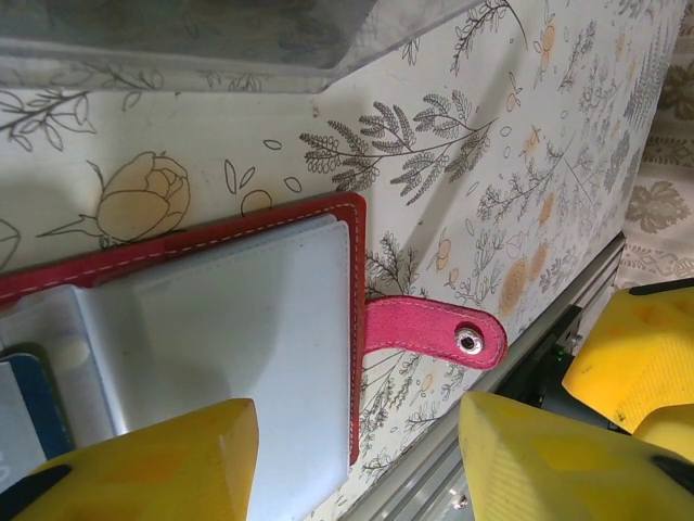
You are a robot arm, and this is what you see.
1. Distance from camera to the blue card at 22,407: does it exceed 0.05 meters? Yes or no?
Yes
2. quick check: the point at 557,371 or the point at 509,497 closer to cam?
The point at 509,497
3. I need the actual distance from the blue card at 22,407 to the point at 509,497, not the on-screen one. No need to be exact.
0.08 meters
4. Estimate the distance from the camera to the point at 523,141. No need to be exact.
0.21 meters
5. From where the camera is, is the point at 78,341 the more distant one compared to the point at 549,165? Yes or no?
No
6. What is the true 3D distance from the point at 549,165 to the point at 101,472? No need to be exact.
0.26 meters
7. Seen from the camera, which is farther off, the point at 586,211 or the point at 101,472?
The point at 586,211
